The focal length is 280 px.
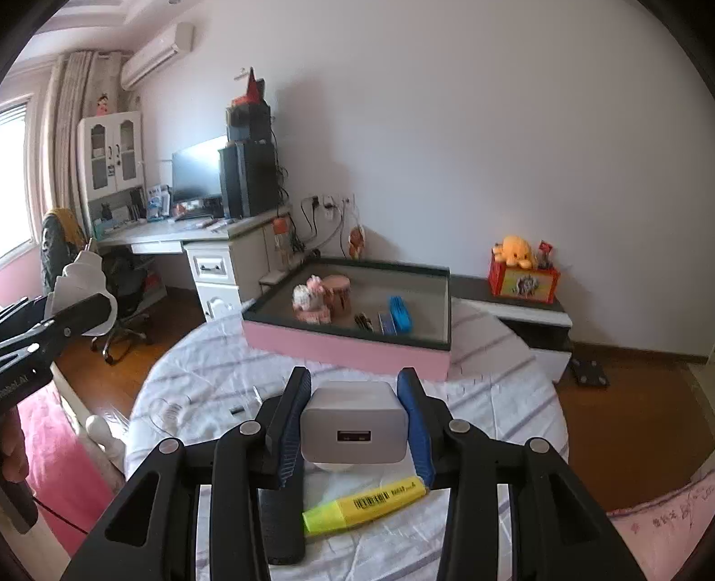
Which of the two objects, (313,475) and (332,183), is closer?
(313,475)

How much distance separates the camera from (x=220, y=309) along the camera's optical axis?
48.35 inches

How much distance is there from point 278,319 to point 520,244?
3.659 feet

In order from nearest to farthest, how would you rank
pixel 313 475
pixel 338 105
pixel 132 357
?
pixel 313 475, pixel 338 105, pixel 132 357

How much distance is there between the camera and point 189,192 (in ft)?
4.719

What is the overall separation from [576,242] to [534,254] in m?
0.274

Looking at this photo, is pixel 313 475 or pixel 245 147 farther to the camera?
pixel 245 147

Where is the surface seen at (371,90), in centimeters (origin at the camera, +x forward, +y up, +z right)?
(111.4, 98.5, 7.3)

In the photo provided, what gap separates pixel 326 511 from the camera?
0.541ft

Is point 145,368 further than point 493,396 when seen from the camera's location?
Yes

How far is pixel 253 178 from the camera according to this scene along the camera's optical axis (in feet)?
3.861

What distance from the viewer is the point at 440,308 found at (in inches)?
18.34

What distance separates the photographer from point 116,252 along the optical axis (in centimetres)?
151.5

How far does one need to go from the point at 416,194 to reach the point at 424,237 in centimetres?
21.9

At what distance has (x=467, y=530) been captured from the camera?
0.122 ft

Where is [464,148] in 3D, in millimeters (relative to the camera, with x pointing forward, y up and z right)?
(1125, 674, 506)

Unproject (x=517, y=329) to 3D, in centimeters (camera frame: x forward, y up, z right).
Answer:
(106.2, -16.2, 69.5)

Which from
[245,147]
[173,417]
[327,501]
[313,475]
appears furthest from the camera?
[245,147]

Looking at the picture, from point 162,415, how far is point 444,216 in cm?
133.5

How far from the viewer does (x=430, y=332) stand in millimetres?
402

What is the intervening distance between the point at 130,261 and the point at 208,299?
1098 millimetres

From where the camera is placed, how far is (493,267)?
1238 millimetres

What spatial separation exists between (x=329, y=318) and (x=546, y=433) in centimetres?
33.0
